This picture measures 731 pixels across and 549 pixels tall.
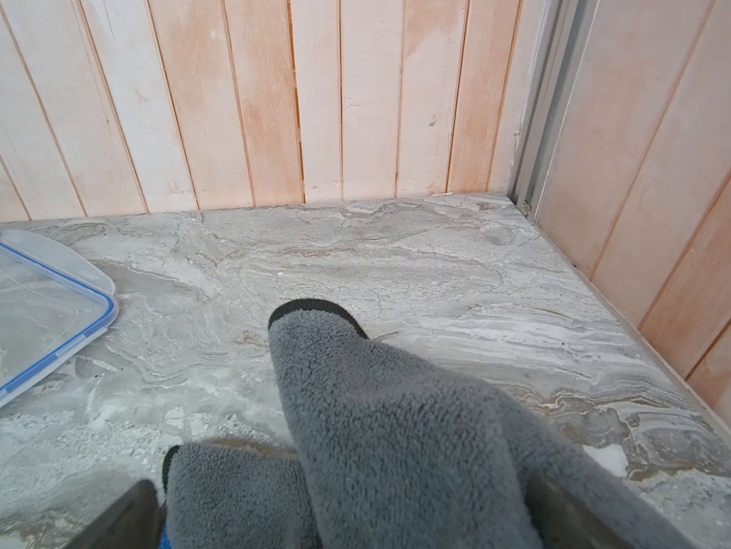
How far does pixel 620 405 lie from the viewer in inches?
9.51

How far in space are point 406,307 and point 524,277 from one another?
0.115 m

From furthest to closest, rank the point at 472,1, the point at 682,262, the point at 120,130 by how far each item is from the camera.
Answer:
1. the point at 120,130
2. the point at 472,1
3. the point at 682,262

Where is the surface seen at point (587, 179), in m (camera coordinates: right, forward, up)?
(0.230, 0.407, 0.091)

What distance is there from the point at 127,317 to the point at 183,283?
5.4cm

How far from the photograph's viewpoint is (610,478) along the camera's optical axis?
0.091 metres

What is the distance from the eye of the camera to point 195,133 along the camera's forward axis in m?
0.445

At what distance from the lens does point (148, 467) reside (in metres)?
0.210

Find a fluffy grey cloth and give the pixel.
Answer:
(385,432)

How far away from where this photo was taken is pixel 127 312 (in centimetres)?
31.4

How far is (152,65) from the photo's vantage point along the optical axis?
0.408 meters

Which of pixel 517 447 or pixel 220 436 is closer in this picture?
pixel 517 447

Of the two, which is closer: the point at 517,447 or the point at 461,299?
the point at 517,447

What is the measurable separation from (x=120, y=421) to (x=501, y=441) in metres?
0.241

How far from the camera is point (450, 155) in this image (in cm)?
48.2

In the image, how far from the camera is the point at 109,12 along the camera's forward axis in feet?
1.252

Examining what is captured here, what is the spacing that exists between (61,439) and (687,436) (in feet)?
1.228

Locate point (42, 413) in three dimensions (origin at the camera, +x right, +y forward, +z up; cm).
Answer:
(-21.2, 23.7, -8.5)
